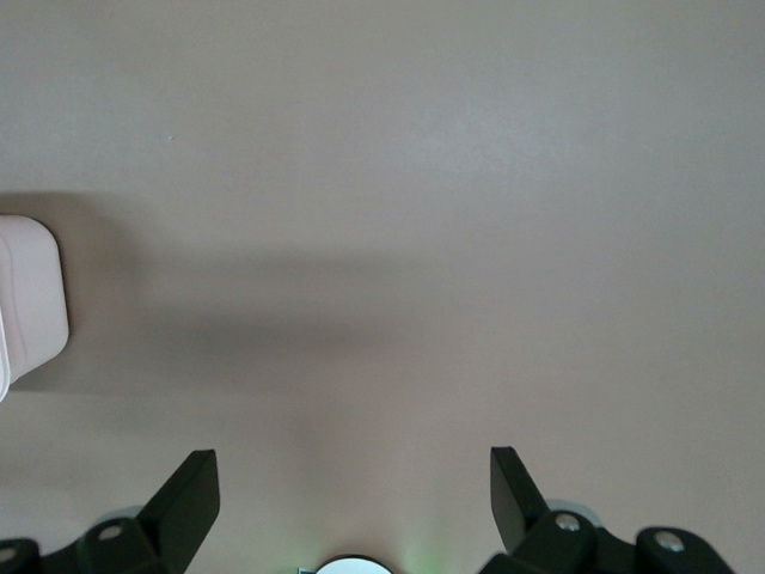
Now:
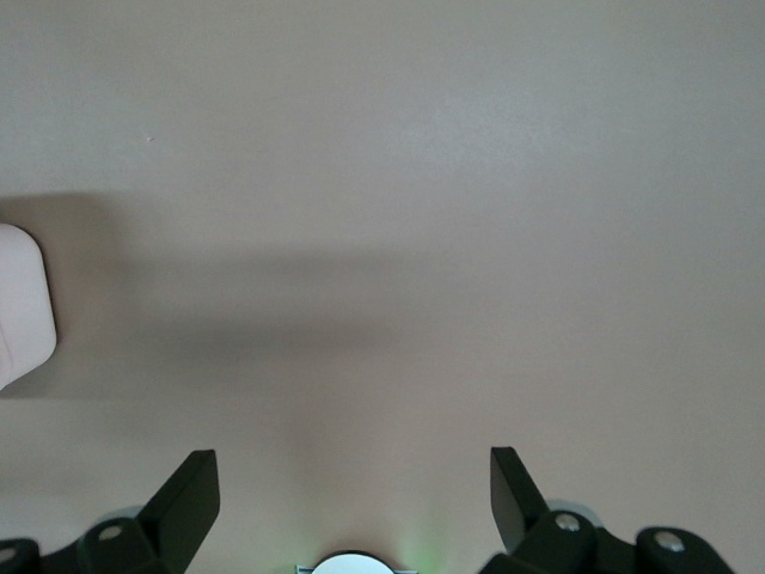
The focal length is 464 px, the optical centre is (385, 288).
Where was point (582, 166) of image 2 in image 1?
[599, 181]
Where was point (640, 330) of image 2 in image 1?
[649, 344]
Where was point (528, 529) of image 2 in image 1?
on the gripper
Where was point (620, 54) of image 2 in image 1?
[640, 72]
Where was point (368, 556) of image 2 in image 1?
[370, 561]
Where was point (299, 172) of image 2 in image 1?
[318, 177]
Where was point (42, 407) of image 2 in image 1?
[50, 401]
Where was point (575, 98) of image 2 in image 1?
[594, 113]
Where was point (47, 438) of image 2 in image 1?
[54, 432]
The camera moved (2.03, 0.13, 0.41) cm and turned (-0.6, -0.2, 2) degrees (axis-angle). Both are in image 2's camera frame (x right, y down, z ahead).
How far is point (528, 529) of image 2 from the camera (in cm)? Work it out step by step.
Match in image 1: it moves with the camera, so can't triangulate
Estimated depth ≈ 11.5 cm
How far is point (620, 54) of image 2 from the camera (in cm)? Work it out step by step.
Match in image 1: (640, 72)
Lens distortion: small
Without the rotation = (640, 72) rotated by (0.6, 0.2, -2) degrees = (636, 57)
Disparity in x = 636 - 620 = 16 px
Pixels from centre = 636 - 385 = 251 px
Depth = (focal length * move right - pixels from centre * move ahead) / disparity = (464 * 2.03 - 251 * 0.41) / 16 = (941.92 - 102.91) / 16 = 839.01 / 16 = 52.4 cm
